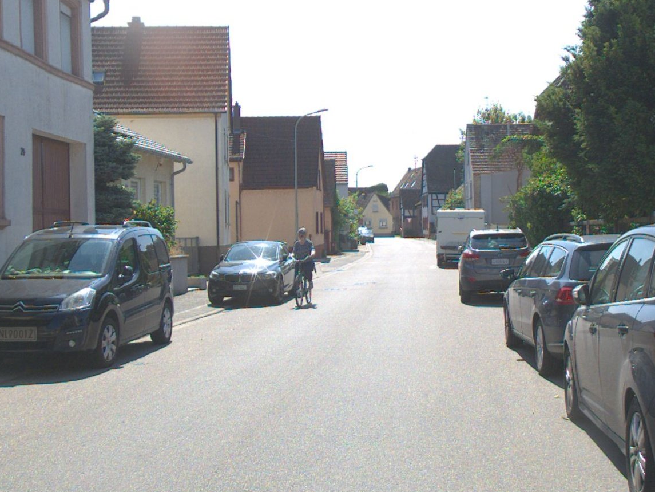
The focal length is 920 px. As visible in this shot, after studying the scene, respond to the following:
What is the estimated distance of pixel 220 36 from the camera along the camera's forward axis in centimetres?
4242

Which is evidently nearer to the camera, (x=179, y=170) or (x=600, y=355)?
(x=600, y=355)

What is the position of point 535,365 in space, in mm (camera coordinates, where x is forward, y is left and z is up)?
(10971, -2466, -1355)

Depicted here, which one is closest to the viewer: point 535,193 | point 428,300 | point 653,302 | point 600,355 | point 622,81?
point 653,302

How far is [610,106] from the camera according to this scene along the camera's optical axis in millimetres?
17536

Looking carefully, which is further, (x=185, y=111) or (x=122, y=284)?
(x=185, y=111)

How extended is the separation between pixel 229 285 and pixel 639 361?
17.6m

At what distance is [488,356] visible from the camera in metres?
11.8

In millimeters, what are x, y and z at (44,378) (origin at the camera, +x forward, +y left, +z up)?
(11262, 3436, -1527)

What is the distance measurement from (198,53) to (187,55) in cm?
53

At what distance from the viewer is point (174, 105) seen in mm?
39115

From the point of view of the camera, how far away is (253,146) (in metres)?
60.3

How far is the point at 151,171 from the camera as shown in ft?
103

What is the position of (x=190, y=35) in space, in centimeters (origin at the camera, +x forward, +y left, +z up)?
(4241, 628, 919)

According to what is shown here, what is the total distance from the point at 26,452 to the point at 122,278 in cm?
544

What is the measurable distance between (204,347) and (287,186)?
148ft

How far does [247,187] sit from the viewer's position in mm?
58191

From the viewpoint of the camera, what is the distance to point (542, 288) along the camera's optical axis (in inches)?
387

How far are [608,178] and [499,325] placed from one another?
4.19 metres

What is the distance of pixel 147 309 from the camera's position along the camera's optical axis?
43.3 feet

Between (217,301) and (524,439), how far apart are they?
16.7 m

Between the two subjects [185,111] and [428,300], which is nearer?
[428,300]

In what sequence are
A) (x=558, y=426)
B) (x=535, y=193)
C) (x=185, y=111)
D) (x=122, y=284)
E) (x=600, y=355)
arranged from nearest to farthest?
(x=600, y=355) < (x=558, y=426) < (x=122, y=284) < (x=535, y=193) < (x=185, y=111)
